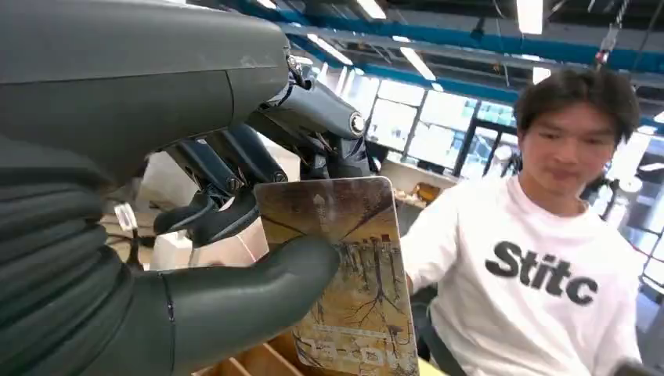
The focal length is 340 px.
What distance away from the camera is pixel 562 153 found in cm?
61.4

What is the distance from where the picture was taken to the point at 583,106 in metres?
0.583

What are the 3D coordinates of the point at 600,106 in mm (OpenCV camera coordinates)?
(459, -144, 574)

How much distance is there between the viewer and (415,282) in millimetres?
692

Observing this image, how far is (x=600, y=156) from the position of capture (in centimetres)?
60.7

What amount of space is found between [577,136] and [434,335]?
0.511 m

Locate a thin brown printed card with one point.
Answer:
(344, 275)

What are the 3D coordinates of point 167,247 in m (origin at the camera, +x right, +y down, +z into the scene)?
(-0.223, 0.078, 0.463)

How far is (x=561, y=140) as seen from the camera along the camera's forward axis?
61.4cm

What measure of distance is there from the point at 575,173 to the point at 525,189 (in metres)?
0.118

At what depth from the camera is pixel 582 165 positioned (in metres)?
0.615

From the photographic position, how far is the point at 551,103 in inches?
24.03

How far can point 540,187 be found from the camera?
0.699 metres
